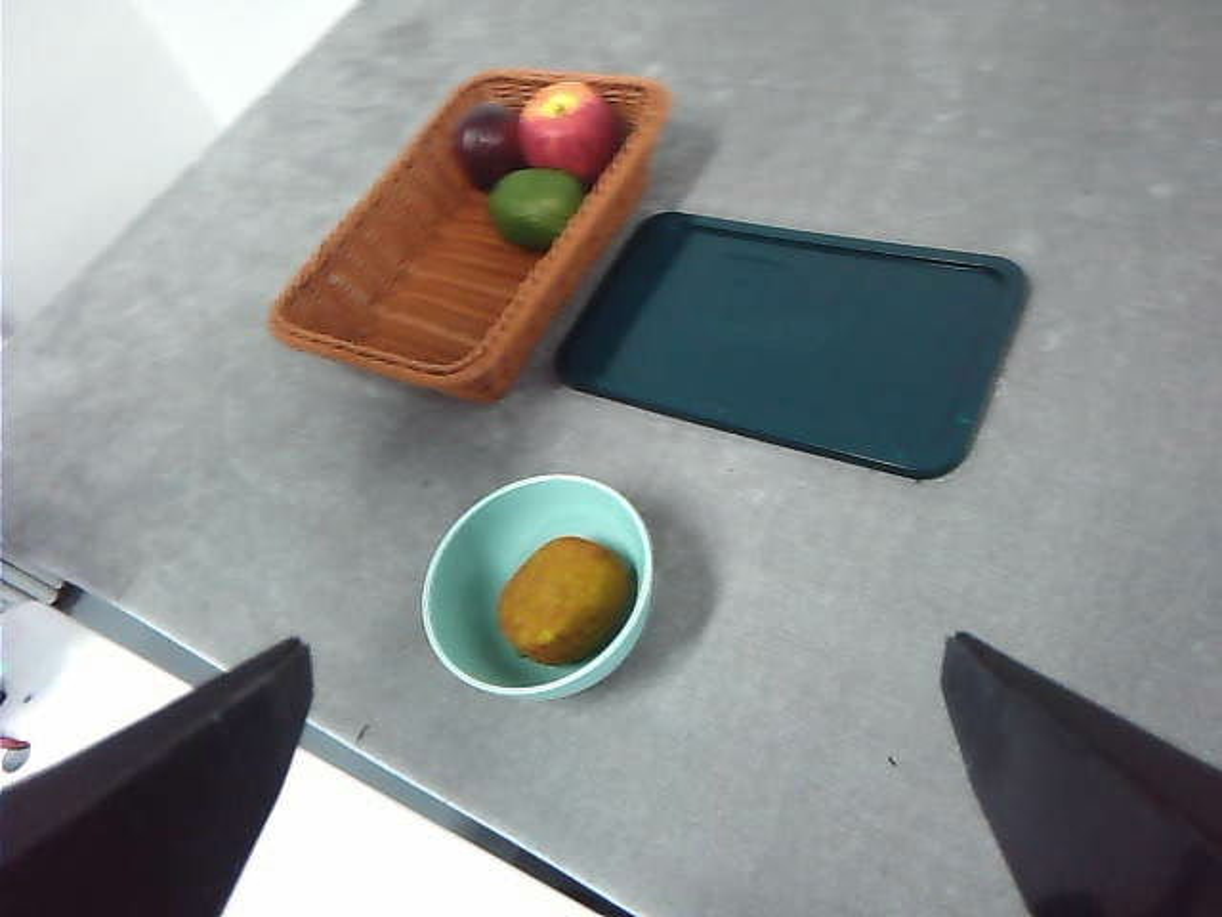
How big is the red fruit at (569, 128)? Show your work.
Physical size: about 7.0 cm
Opposite edges: (524, 113), (618, 145)
Size in the image = sqrt((618 - 524)^2 + (145 - 113)^2) = 99 px
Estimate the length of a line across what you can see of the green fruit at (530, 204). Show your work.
Physical size: about 5.8 cm
Opposite edges: (507, 239), (554, 170)
Size in the image = sqrt((554 - 507)^2 + (239 - 170)^2) = 83 px
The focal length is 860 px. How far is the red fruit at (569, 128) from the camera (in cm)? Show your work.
Distance = focal length * physical size / size in the image = 860 * 7.0 / 99 = 60.8 cm
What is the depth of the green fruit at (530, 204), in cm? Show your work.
Distance = focal length * physical size / size in the image = 860 * 5.8 / 83 = 60.1 cm
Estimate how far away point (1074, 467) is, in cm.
44.9
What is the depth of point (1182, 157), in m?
0.541
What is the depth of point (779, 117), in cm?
66.4
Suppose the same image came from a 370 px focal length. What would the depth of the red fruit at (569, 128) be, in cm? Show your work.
Distance = focal length * physical size / size in the image = 370 * 7.0 / 99 = 26.2 cm
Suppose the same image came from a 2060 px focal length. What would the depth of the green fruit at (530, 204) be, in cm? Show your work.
Distance = focal length * physical size / size in the image = 2060 * 5.8 / 83 = 144.0 cm
